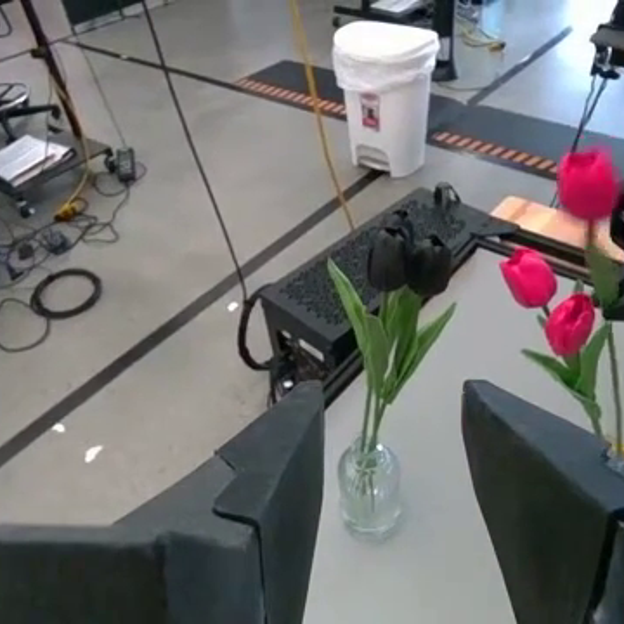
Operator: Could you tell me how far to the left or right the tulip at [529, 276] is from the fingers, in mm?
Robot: Right by 120 mm.
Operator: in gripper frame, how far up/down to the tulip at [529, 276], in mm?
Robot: Down by 50 mm.
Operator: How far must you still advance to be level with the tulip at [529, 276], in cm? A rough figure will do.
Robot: Around 28 cm.
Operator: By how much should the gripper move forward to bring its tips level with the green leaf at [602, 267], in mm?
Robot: Around 293 mm.
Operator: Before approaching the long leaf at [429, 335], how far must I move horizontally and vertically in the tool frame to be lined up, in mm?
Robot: Right by 63 mm / down by 119 mm.
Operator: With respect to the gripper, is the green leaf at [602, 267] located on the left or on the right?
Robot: Right.
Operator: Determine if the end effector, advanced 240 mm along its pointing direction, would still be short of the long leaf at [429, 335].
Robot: Yes.
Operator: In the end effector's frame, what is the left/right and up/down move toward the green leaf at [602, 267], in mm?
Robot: Right by 177 mm / down by 47 mm.
